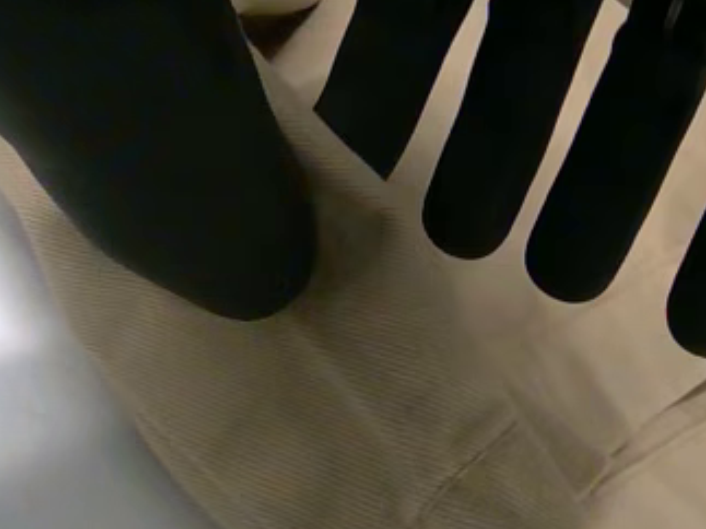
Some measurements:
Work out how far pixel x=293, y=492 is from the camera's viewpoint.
roughly 124 millimeters
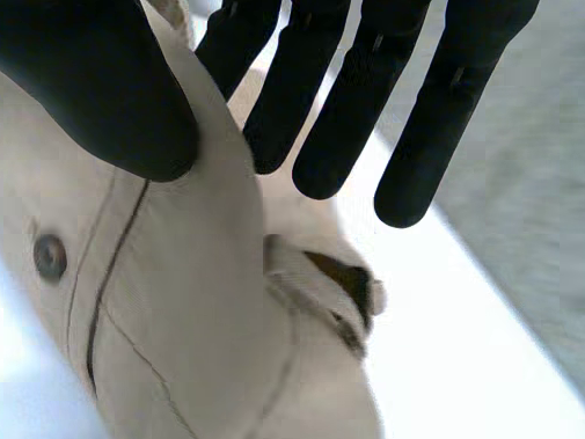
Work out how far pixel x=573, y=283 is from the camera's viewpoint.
roughly 561 millimeters
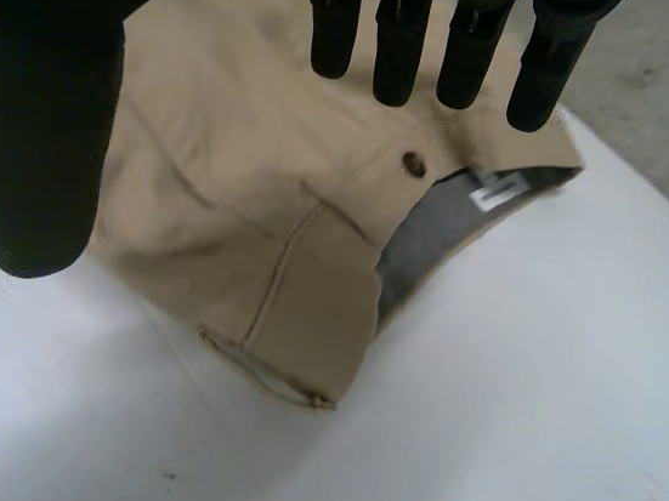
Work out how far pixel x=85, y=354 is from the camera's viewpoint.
roughly 178 millimeters
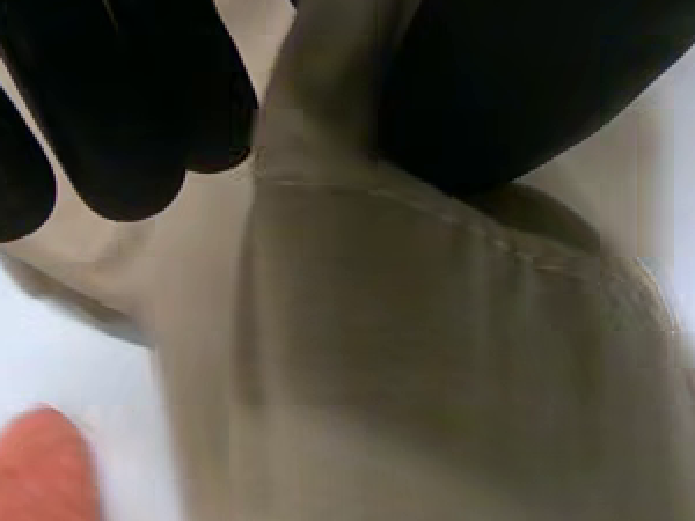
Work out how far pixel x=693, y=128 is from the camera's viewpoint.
roughly 273 millimeters
